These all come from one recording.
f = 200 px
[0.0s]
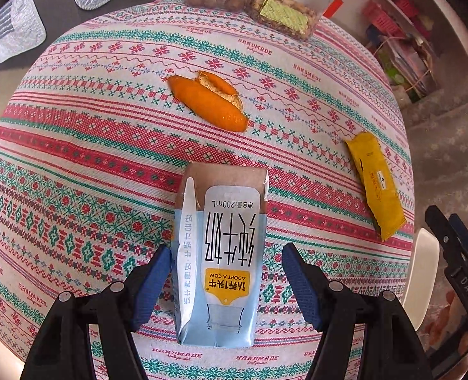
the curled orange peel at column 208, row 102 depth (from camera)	5.4 inches.
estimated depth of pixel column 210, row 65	6.4 inches.
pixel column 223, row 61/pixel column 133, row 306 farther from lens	Pixel column 223, row 61.
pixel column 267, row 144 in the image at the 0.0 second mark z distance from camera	6.4 inches.
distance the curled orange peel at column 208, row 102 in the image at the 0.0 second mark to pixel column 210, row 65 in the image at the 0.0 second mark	2.3 inches.
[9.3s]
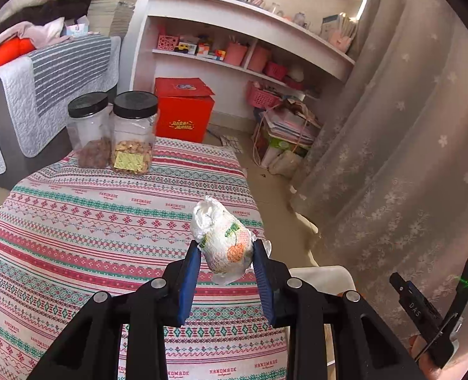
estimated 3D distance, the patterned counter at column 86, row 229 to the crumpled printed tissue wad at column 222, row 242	11.8 inches.
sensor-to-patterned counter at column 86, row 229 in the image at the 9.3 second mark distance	10.7 inches.
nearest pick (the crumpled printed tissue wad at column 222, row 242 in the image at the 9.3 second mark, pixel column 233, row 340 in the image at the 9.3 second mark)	The crumpled printed tissue wad at column 222, row 242 in the image at the 9.3 second mark.
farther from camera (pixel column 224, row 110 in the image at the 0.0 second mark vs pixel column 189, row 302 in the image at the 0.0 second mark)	Pixel column 224, row 110 in the image at the 0.0 second mark.
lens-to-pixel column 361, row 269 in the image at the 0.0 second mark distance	6.8 inches.
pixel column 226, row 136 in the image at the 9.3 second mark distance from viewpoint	46.8 inches.
